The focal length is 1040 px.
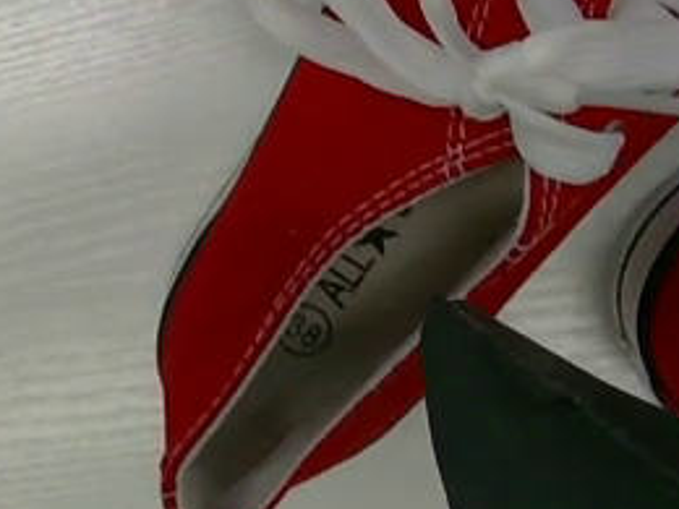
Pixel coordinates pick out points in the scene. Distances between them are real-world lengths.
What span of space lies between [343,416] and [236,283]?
3.6cm

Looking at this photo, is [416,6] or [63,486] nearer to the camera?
[416,6]

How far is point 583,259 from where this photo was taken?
0.262 meters

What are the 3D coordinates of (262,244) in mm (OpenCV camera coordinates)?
(-16, -2, 214)

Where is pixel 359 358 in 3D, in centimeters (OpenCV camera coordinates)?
(0.4, 2.3, 23.8)

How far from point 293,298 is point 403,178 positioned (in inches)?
1.23

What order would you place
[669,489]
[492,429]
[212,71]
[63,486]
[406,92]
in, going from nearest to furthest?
1. [669,489]
2. [492,429]
3. [406,92]
4. [212,71]
5. [63,486]

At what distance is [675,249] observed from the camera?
0.763 feet

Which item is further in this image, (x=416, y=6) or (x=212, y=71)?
(x=212, y=71)

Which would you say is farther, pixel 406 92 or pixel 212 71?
pixel 212 71

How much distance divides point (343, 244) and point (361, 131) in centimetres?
2.4

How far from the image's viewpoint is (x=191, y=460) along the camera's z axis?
0.648 feet

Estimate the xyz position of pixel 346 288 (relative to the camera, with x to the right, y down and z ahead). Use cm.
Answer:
(0.1, 0.8, 24.7)

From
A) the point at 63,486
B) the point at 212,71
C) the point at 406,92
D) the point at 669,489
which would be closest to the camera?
the point at 669,489

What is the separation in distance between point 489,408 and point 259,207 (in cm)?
10.3

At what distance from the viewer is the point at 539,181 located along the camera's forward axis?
0.180 meters

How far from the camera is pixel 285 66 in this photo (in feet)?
0.834

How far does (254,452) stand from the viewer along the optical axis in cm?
20.6

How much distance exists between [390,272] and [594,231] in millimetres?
52

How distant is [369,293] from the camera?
246 mm

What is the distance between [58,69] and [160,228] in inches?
1.91

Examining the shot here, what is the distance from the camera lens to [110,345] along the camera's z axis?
26.9cm

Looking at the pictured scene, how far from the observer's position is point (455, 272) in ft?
0.720
